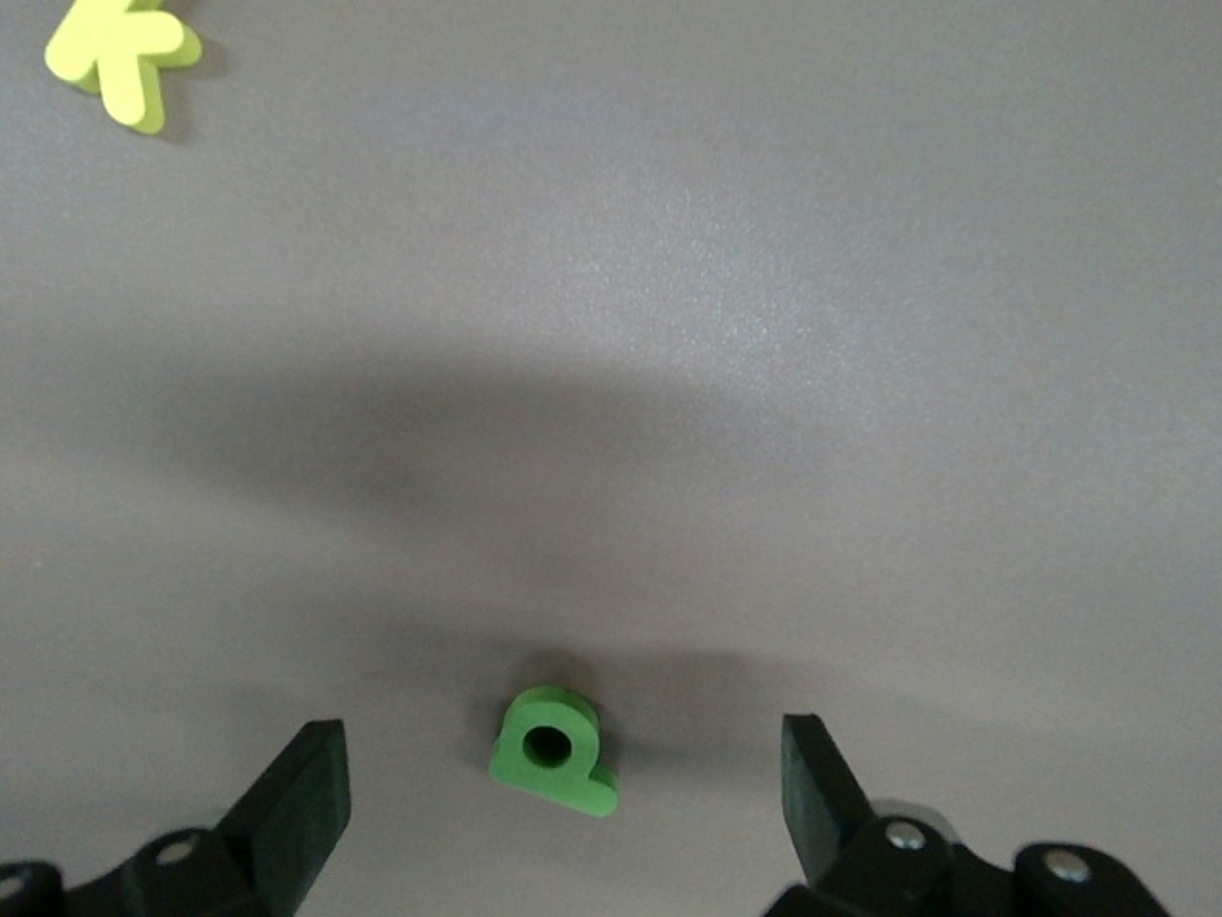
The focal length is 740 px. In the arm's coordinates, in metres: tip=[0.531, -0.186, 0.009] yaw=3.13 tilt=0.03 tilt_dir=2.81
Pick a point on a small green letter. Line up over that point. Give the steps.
Small green letter: at (552, 751)
Where the gripper would land: (566, 715)
Error right in the image ≈ -0.004 m
Error up in the image ≈ -0.012 m
Image right, in the arm's axes = (cos(yaw), sin(yaw)) = (cos(3.13), sin(3.13)) = (-1.000, 0.012)
Image up, in the arm's axes = (-sin(yaw), cos(yaw)) = (-0.012, -1.000)
Move = error right × image right + error up × image up = -0.004 × (-1.000, 0.012) + (-0.012) × (-0.012, -1.000) = (0.004, 0.012) m
New position = tip + move = (0.531, -0.186) + (0.004, 0.012) = (0.535, -0.174) m
Length of the move = √(0.004² + 0.012²) = 0.013 m
Lined up before the move (within 0.02 m)? 0.013 < 0.02, so yes
